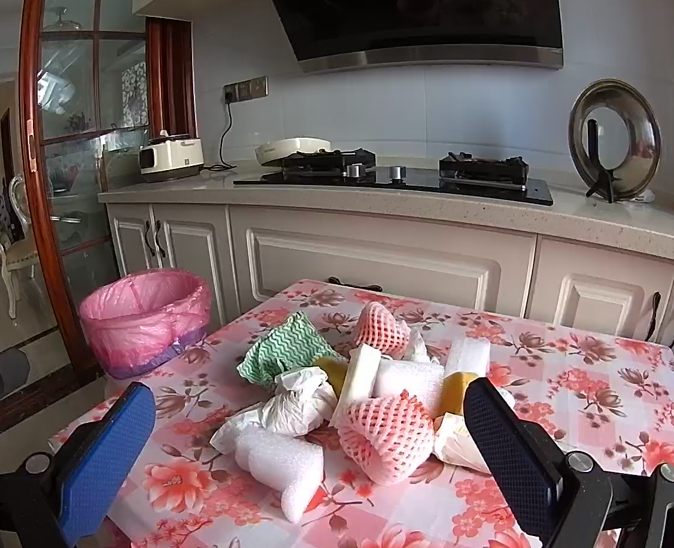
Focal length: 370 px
depth at point (252,233) (centimetres): 92.6
point (87,441) depth (from camera) (centimetres): 7.2
closest to lens, point (148,51) or point (55,160): point (55,160)
lens-to-point (467,11) distance (centimetres): 81.0
point (252,233) distance from point (177,228) (centimetres): 33.1
